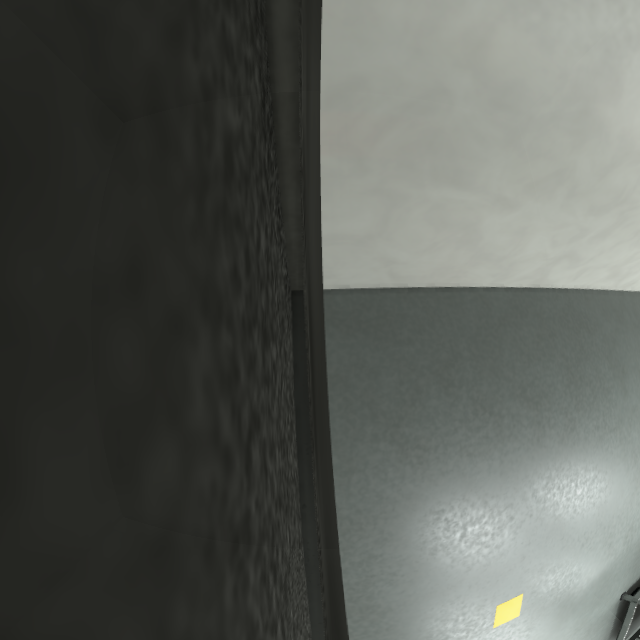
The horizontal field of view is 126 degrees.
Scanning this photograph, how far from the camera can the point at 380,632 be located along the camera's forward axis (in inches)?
50.55

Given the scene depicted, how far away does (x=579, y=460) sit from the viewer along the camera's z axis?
1.777m

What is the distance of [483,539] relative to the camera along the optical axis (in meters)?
1.584

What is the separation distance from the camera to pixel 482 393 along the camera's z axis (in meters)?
2.032

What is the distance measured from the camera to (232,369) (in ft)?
1.210

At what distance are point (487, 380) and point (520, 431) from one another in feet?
1.845

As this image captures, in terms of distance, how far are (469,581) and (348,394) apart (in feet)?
6.392

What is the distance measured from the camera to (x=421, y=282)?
7.464ft

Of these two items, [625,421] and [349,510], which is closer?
[349,510]

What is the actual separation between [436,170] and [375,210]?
402mm

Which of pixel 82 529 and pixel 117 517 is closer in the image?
pixel 82 529

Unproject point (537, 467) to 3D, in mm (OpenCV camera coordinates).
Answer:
(1872, 1269, 1787)

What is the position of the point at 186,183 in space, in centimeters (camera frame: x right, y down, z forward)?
(-11.5, -11.8, 21.4)

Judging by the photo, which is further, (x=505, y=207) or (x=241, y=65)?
(x=505, y=207)

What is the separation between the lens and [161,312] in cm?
17.9

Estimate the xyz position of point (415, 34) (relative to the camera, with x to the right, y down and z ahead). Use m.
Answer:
(0.311, -0.930, 0.585)

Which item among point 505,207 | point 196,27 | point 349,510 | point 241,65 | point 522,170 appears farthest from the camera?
point 349,510

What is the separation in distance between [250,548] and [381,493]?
1.760 metres

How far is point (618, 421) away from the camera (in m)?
1.890

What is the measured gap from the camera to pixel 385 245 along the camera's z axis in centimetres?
177.9

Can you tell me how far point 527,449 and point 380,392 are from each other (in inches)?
56.83

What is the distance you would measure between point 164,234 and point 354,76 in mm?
1006

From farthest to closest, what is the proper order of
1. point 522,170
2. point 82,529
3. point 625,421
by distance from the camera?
point 625,421 > point 522,170 > point 82,529
